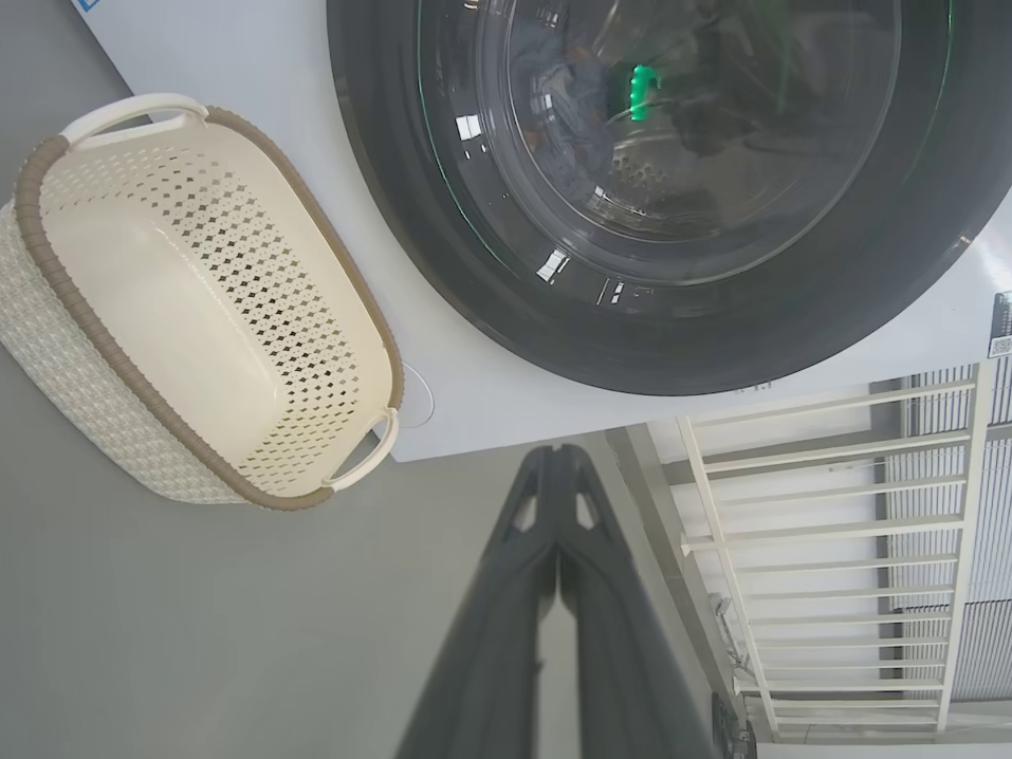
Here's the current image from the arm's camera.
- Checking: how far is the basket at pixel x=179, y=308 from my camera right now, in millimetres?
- ~457 mm.
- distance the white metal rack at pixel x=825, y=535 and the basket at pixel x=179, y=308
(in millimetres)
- ~1910 mm.
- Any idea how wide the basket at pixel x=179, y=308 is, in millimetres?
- ~238 mm.
